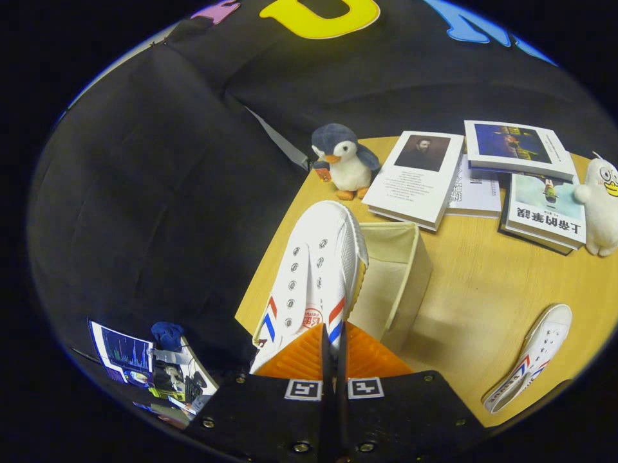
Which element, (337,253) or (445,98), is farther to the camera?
(445,98)

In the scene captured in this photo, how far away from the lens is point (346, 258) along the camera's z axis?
0.14m

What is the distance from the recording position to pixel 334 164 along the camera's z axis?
45.6 centimetres

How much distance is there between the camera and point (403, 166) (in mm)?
409

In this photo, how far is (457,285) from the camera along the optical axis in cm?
28.9

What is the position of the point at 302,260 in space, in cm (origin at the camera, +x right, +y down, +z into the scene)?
(-0.6, 2.6, 16.5)

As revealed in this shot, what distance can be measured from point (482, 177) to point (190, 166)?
3.175 feet

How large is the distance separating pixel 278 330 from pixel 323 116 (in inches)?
30.99

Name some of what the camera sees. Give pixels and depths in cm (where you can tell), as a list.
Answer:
- storage box (396, 276): 36.8 cm
- plush penguin (342, 161): 42.8 cm
- pale wooden table (496, 283): 24.2 cm
- lit screen (122, 354)
- white plush duck (605, 206)

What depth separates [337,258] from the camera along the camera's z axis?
0.464 feet

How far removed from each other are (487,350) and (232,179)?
104.8cm

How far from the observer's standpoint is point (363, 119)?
60.4cm

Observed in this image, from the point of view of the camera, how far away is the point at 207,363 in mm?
869

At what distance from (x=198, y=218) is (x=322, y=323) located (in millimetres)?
858

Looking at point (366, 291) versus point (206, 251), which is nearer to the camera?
point (366, 291)

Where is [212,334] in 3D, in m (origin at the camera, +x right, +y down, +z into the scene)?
(-0.547, 0.619, 0.934)

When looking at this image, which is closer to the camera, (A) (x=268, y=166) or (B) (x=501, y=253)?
(B) (x=501, y=253)

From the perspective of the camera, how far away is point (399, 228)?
251 millimetres
